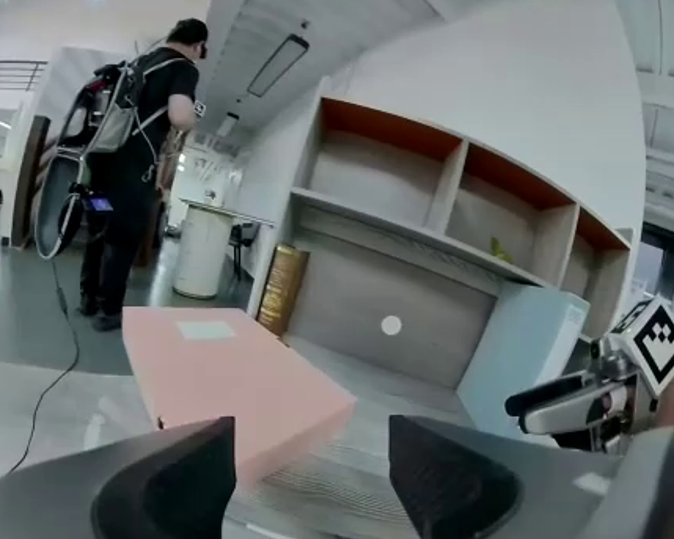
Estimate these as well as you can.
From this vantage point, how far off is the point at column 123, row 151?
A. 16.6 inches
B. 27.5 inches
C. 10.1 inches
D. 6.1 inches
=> B
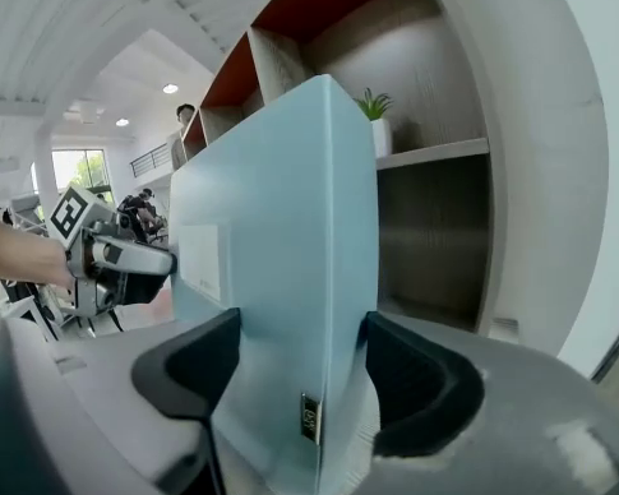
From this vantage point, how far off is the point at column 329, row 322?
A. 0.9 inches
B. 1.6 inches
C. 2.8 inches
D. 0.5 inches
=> C
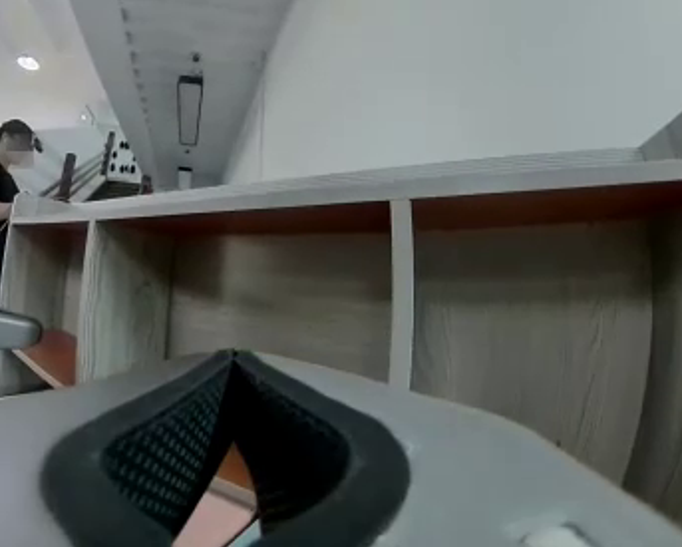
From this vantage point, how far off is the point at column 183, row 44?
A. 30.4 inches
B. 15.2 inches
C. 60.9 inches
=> C
